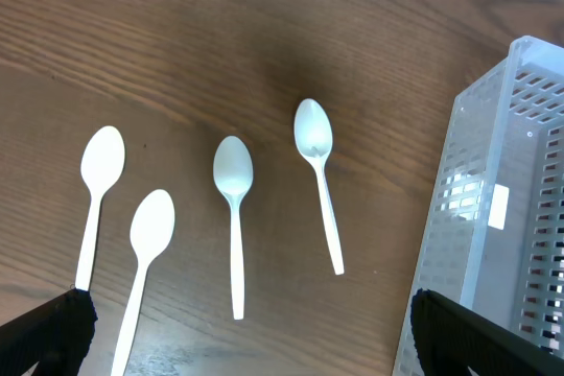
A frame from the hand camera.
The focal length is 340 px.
Prompt: How far is the white basket @ (x=500, y=257) displaced sideways from the gripper fingers?
Response: For the fingers to line up with the white basket @ (x=500, y=257), the hand should shift 0.251 meters right.

Prompt: Tell the distance of the fingers tips to the white plastic utensil @ (x=233, y=167).
Response: Measured at the fingertips, my distance to the white plastic utensil @ (x=233, y=167) is 0.231 meters.

Prompt: Along the line the hand is pointing, how far ahead of the fingertips does the white basket @ (x=500, y=257) lie?
Response: The fingertips would draw level with the white basket @ (x=500, y=257) after a forward move of 0.200 meters.

